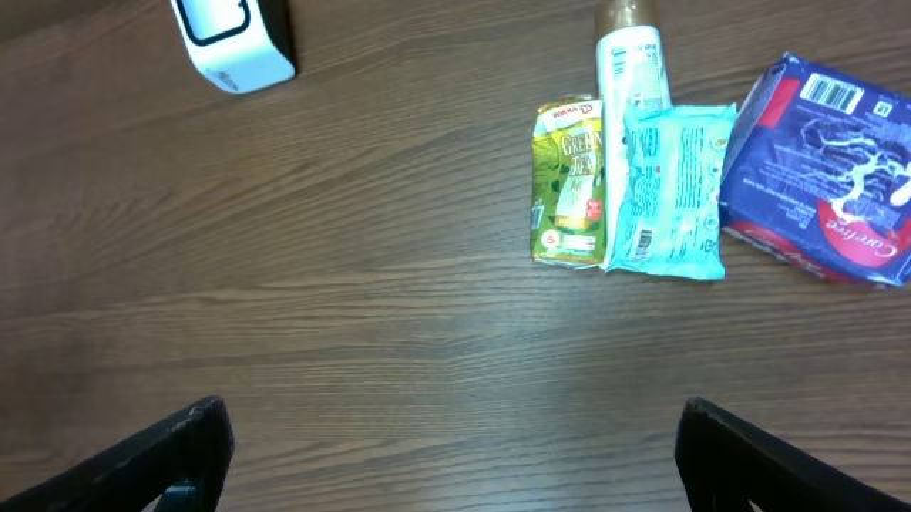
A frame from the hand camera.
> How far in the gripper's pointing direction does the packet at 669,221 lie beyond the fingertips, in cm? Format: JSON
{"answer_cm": 24.7}
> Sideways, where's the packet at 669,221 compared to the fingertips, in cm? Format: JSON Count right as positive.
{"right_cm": 15.9}
